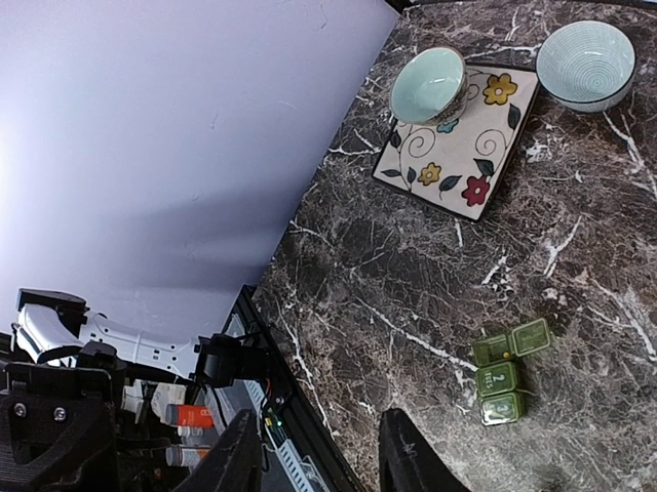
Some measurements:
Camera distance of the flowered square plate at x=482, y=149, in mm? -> Depth: 380 mm.
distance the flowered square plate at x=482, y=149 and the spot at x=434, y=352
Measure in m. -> That's roughly 0.246 m.
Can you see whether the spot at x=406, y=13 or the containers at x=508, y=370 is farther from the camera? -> The farther one is the spot at x=406, y=13.
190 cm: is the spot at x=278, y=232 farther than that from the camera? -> no
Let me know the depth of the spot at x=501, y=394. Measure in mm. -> Around 277 mm.
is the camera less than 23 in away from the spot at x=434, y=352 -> yes
